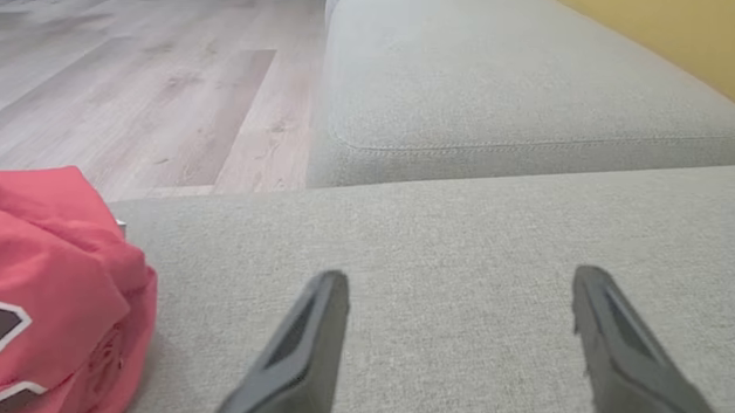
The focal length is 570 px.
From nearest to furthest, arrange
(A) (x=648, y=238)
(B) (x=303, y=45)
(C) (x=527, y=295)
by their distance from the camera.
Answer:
(C) (x=527, y=295)
(A) (x=648, y=238)
(B) (x=303, y=45)

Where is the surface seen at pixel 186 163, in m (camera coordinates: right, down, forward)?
(-0.421, -0.100, 1.437)

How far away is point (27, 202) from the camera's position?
24.8 cm

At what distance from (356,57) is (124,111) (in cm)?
114.2

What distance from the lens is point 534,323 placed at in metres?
0.28

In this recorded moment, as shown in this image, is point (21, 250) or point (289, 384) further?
point (21, 250)

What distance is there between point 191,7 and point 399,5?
7.938 feet

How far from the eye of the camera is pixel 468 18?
1.05 metres

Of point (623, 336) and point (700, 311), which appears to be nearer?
point (623, 336)

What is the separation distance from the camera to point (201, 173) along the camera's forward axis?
138.3cm

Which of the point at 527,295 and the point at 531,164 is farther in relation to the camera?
the point at 531,164

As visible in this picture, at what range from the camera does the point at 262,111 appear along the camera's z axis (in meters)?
1.75

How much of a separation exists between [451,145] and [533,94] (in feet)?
0.46

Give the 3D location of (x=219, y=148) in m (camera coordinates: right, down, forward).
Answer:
(-0.363, -0.144, 1.510)

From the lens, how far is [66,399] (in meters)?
0.23

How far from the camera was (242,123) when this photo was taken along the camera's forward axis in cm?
167.8

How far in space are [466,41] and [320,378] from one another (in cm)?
85.5

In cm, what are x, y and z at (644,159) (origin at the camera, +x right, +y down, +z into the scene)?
(31.3, -5.4, 61.4)

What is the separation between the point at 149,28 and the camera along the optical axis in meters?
2.81

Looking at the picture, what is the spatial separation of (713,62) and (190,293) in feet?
2.69

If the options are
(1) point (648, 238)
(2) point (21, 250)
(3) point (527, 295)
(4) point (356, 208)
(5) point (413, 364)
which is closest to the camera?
(2) point (21, 250)

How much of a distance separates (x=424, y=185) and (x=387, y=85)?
29.6 cm

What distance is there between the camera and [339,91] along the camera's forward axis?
0.77 meters
